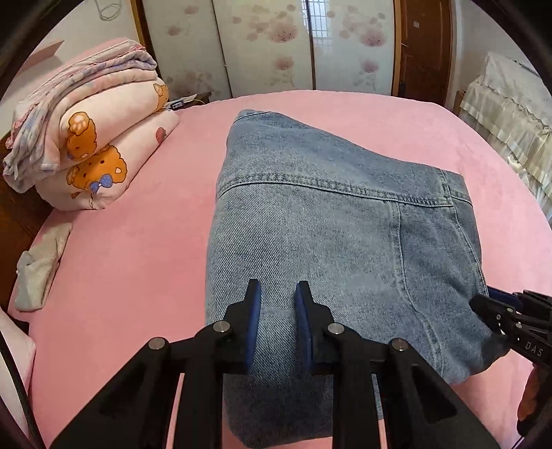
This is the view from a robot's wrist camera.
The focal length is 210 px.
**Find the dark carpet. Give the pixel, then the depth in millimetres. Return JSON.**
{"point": null, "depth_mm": null}

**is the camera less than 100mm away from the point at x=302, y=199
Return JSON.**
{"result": false}

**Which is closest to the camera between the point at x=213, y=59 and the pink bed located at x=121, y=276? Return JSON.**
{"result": "pink bed located at x=121, y=276"}

